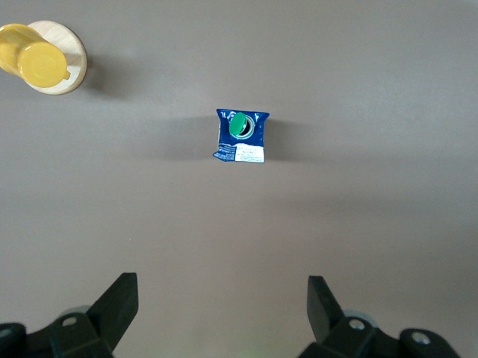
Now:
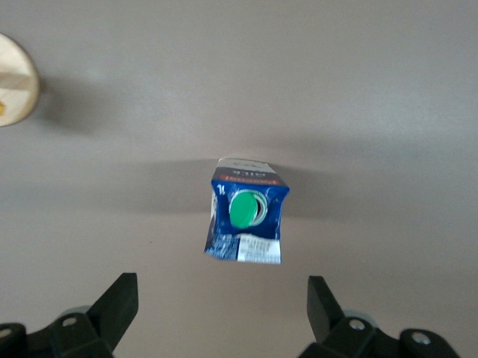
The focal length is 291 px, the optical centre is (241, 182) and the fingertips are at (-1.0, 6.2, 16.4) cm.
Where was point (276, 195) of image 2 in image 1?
[260, 117]
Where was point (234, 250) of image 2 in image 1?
[233, 154]
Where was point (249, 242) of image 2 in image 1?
[242, 149]
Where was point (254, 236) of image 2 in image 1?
[245, 145]
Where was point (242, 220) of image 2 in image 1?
[237, 133]
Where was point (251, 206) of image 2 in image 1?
[243, 124]
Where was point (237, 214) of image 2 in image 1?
[234, 129]
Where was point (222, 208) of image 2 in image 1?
[224, 127]
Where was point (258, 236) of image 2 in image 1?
[248, 144]
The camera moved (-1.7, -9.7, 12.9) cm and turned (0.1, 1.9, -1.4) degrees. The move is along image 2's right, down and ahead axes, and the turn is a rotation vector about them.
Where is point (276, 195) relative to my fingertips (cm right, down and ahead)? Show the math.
Same point in image 1: (260, 117)
Lens distortion: small
Corrected for the turn = (260, 117) rotated by (-0.1, -1.9, 1.4) degrees = (252, 118)
Shift in y = 118 - 195 = -77 px
Pixels from centre = 118 - 182 = -64 px
Depth = (focal length · move down - pixels from centre · move ahead) / shift = (291 · (-9.7) - (-64) · 12.9) / (-77) = (-2822.7 - (-825.6)) / (-77) = -1997.1 / (-77) = 25.9 cm
Right of the camera = (x - centre x) · depth / focal length = (276 - 241) · 25.9 / 291 = 3.1 cm
Down from the camera = (y - centre y) · depth / focal length = (195 - 182) · 25.9 / 291 = 1.2 cm
From the fingertips = (right, down, depth) - fingertips = (3.1, 1.2, 25.9) - (-1.0, 6.2, 16.4) = (4.1, -5.0, 9.5) cm
Between the fingers? no
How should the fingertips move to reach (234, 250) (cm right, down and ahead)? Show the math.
Same point in image 1: (233, 154)
Lens distortion: small
Corrected for the turn = (233, 154) rotated by (-0.1, -1.9, 1.4) degrees = (224, 154)
Shift in y = 154 - 250 = -96 px
Pixels from centre = 154 - 182 = -28 px
Depth = (focal length · move down - pixels from centre · move ahead) / shift = (291 · (-9.7) - (-28) · 12.9) / (-96) = (-2822.7 - (-361.2)) / (-96) = -2461.5 / (-96) = 25.6 cm
Right of the camera = (x - centre x) · depth / focal length = (234 - 241) · 25.6 / 291 = -0.6 cm
Down from the camera = (y - centre y) · depth / focal length = (250 - 182) · 25.6 / 291 = 6.0 cm
From the fingertips = (right, down, depth) - fingertips = (-0.6, 6.0, 25.6) - (-1.0, 6.2, 16.4) = (0.4, -0.2, 9.2) cm
Between the fingers? no
